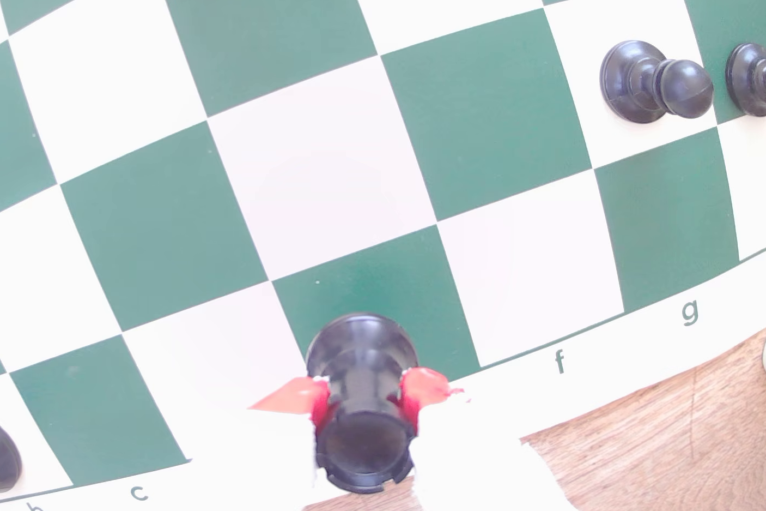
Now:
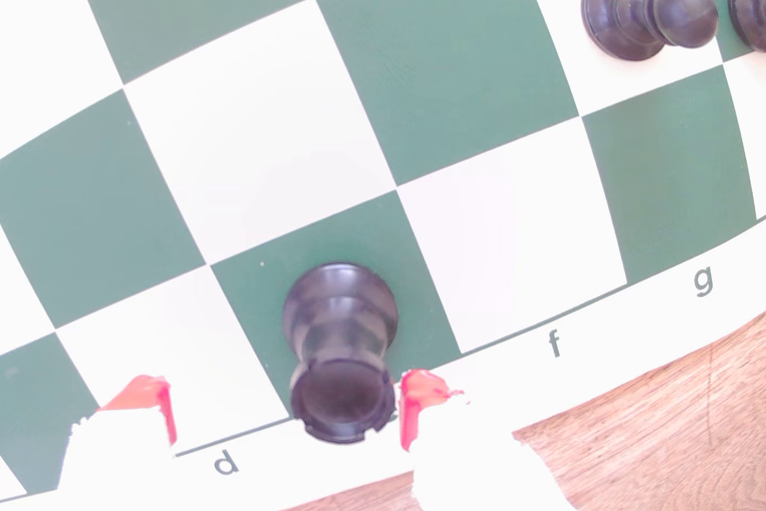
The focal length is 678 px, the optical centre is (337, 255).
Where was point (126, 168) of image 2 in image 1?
[204, 192]
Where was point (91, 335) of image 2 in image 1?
[156, 339]
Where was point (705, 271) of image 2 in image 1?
[692, 304]
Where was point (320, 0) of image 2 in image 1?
[384, 57]
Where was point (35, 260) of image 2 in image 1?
[110, 268]
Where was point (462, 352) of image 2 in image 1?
[481, 366]
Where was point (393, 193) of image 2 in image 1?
[434, 227]
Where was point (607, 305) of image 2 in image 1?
[605, 330]
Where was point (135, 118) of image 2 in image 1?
[216, 148]
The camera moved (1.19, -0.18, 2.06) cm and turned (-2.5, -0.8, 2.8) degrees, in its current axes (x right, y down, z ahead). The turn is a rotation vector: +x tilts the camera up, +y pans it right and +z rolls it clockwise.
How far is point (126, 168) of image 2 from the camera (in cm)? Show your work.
Match in image 1: (204, 192)
Lens distortion: too large to triangulate
Depth ~ 11.7 cm
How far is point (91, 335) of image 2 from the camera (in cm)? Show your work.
Match in image 1: (156, 339)
Lens distortion: too large to triangulate
Depth ~ 12.7 cm
